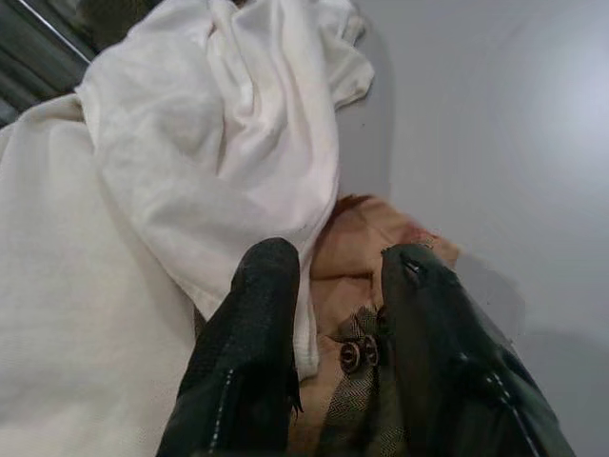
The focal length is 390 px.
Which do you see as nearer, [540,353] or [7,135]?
[540,353]

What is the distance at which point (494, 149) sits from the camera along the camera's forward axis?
0.16 meters

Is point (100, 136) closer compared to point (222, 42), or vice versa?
point (100, 136)

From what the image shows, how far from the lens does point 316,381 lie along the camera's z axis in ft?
0.41

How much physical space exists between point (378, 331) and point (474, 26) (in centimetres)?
19.4

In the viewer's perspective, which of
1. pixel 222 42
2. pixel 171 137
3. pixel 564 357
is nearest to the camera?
pixel 564 357

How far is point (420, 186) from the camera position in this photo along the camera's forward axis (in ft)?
0.58

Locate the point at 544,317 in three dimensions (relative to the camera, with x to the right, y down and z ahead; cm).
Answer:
(7.3, 2.7, 11.8)

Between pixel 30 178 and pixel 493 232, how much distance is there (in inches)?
7.45

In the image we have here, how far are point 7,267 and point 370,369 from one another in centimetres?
13.4

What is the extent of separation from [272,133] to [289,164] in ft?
0.06

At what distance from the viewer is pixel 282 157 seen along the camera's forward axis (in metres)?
0.18

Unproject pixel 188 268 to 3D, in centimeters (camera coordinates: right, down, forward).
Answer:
(-4.1, 1.4, 13.4)

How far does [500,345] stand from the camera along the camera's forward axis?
64 millimetres

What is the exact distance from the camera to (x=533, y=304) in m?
0.12

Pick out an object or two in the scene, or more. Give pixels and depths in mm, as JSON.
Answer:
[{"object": "tan buttoned garment", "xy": [357, 277], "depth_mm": 151}]

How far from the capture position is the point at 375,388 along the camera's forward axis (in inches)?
4.41

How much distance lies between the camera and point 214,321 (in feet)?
0.23
